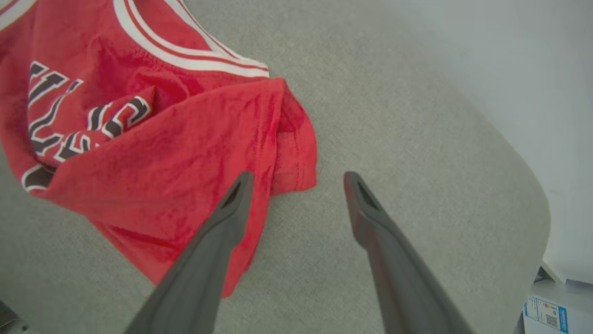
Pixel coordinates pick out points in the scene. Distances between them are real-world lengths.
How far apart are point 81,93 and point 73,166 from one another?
0.065 meters

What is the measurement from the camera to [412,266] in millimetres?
62

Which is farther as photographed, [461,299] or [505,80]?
[505,80]

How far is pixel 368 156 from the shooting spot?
239 millimetres

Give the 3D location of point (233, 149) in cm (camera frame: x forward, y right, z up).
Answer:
(17.2, -4.7, 1.2)

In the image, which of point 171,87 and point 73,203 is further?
point 171,87

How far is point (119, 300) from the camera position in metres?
0.181

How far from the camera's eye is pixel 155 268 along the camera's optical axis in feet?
0.553

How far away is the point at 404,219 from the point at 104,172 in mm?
262

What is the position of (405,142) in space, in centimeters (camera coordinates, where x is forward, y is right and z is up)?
(25.5, 12.5, 2.6)

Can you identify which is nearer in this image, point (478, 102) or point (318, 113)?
point (318, 113)

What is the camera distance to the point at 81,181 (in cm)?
12.9

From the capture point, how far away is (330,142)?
23.0cm

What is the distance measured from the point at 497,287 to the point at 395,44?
0.330 m

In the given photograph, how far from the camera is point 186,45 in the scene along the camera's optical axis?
0.186m

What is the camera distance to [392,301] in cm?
5.9

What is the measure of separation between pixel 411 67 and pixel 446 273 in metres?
0.249
